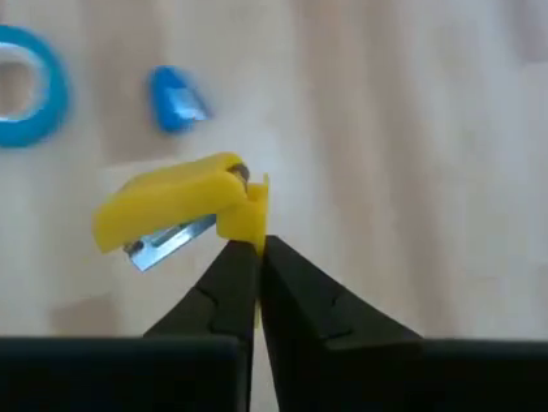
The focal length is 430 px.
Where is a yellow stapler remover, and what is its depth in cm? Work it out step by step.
Location: (185, 197)
Opposite edges: (93, 223), (267, 200)
Size in pixels = √((267 − 93)² + (223 − 200)²) = 176 px
Real size ≈ 4.3 cm
Depth = focal length × real size ÷ size in pixels = 430 × 4.3 ÷ 176 = 10.5 cm
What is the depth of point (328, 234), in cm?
27.2
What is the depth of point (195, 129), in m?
0.26
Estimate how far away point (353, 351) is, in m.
0.05
